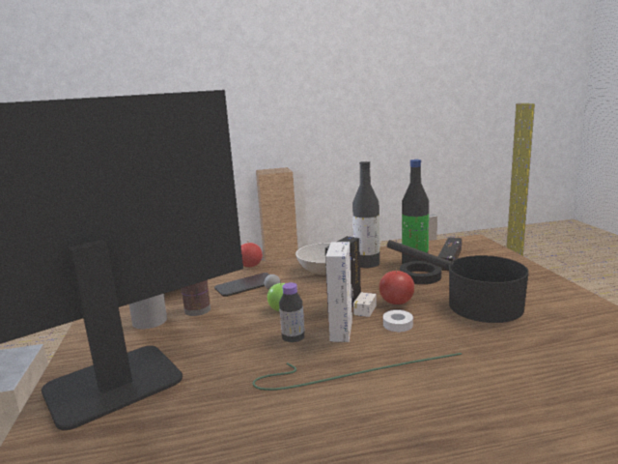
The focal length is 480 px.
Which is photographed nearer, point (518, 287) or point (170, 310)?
point (518, 287)

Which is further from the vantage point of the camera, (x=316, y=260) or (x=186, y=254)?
(x=316, y=260)

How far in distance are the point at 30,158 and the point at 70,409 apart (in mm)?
423

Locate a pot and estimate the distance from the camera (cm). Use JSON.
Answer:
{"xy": [480, 294], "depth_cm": 102.9}

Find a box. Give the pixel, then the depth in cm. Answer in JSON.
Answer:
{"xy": [365, 304], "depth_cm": 109.3}

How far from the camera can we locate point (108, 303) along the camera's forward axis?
832 millimetres

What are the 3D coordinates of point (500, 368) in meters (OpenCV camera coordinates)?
(0.350, 0.249, 0.877)

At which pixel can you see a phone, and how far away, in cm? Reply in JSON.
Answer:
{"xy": [241, 284], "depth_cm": 130.3}

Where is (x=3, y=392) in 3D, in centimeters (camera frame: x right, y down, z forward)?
(-118.4, 62.3, 186.3)

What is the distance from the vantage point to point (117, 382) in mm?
870

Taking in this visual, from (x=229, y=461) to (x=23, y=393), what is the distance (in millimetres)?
1662

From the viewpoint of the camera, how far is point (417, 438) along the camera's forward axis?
0.72 metres

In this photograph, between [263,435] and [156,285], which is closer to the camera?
[263,435]

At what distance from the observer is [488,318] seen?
103.9cm

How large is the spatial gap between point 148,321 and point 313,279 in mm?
449

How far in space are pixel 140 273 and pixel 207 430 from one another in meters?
0.31

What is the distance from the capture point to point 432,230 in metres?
2.78

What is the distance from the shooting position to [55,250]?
78.8 centimetres

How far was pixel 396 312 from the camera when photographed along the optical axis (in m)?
1.07

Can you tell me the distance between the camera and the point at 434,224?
2.77m
